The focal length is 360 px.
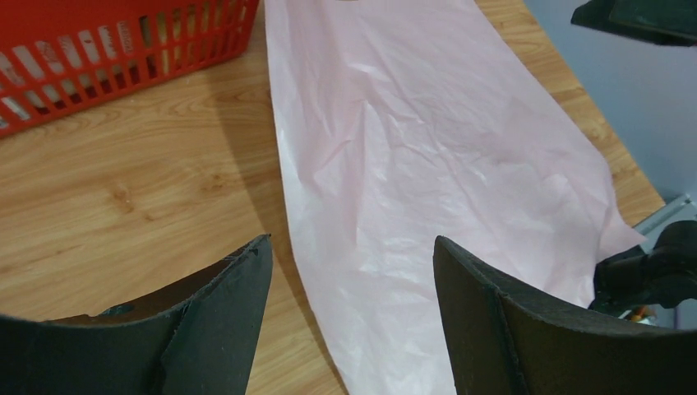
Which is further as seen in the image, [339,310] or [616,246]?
[616,246]

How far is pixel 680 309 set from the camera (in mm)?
534

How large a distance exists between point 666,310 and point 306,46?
633 millimetres

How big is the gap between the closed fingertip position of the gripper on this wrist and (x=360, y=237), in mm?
263

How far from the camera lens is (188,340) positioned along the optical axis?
0.239 ft

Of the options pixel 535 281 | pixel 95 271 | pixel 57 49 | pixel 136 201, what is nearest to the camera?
pixel 57 49

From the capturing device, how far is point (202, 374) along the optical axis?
8.0 cm

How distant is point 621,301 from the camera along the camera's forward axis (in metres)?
0.466

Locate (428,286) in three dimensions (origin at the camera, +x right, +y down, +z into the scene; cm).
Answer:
(8.6, 10.0, 41.5)

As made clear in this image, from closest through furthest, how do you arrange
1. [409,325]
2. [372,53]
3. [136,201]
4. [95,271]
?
[95,271], [136,201], [409,325], [372,53]

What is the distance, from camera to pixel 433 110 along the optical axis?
20.53 inches

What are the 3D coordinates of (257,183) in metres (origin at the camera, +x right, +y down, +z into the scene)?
(-0.109, -0.019, 0.398)

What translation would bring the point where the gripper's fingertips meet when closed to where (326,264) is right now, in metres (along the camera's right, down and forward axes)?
(-0.028, 0.049, 0.223)

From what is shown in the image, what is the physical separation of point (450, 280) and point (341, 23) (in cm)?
50.1

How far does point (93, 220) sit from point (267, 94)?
9.24 inches

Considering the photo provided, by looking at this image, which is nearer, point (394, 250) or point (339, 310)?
point (339, 310)

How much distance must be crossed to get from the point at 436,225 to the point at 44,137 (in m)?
0.434

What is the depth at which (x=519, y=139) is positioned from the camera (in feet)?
1.803

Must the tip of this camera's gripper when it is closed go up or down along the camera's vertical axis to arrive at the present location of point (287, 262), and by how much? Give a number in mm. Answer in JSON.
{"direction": "down", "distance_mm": 47}

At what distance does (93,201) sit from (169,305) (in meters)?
0.338

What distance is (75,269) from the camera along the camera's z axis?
314mm

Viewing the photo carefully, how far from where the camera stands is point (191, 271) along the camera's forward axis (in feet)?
1.130

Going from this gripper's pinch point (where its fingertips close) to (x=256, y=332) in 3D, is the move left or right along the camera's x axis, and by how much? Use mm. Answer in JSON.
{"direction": "left", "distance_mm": 33}

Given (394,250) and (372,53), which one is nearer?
(394,250)

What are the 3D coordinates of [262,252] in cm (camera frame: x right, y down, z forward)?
(-3.4, 1.9, 13.0)

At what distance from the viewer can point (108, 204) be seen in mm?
342

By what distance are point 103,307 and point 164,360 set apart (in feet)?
1.041
